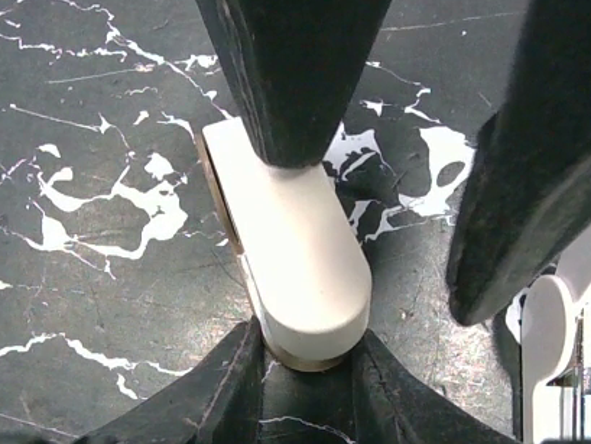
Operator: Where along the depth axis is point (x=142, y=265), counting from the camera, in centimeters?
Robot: 15.5 centimeters.
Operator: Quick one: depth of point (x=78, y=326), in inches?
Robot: 5.9 inches.
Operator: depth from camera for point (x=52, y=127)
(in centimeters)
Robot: 16.4 centimeters.
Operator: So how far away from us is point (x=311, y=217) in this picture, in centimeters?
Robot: 11.7 centimeters.
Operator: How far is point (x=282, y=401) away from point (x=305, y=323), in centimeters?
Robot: 5.2 centimeters.
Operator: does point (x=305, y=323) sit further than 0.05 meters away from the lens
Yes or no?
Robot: Yes.
